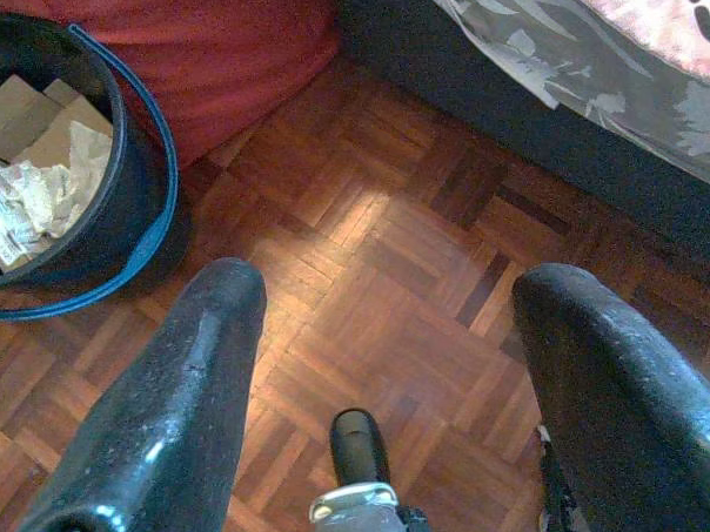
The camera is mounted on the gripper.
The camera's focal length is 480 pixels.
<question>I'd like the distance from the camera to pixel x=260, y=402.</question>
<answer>0.675 meters.</answer>
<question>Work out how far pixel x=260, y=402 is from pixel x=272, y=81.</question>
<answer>0.474 meters.</answer>
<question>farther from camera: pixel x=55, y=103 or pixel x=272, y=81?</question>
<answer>Pixel x=272, y=81.</answer>
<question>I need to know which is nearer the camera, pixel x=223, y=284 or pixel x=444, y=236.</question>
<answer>Pixel x=223, y=284.</answer>
